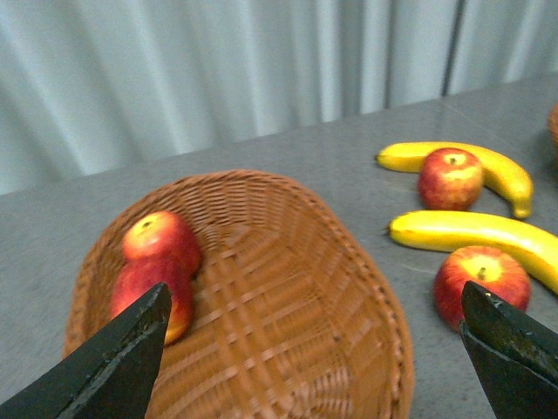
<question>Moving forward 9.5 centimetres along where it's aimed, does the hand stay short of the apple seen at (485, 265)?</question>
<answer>Yep</answer>
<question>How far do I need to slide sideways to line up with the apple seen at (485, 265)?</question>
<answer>15.2 centimetres to the right</answer>
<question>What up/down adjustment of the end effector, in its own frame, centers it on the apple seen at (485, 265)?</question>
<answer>10.0 centimetres down</answer>
